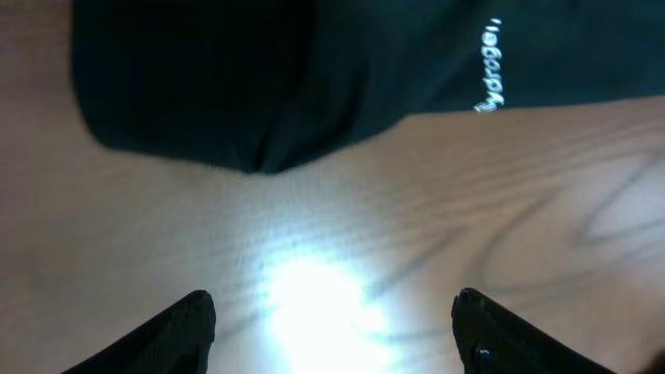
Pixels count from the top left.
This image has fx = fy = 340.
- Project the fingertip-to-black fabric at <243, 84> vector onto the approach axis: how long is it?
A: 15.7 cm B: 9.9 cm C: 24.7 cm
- B: 9.9 cm
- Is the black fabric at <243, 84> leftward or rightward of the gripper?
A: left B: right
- A: left
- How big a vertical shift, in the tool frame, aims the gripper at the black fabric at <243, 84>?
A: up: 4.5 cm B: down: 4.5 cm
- A: up: 4.5 cm
